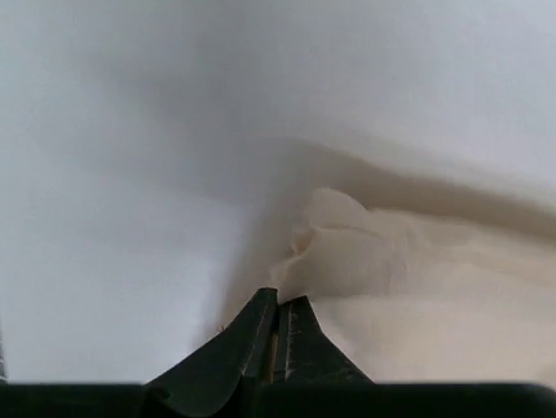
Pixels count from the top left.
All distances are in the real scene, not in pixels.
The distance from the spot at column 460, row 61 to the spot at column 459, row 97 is 0.010m.
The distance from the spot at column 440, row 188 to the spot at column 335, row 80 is 0.049m.
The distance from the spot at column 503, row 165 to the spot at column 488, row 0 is 0.049m.
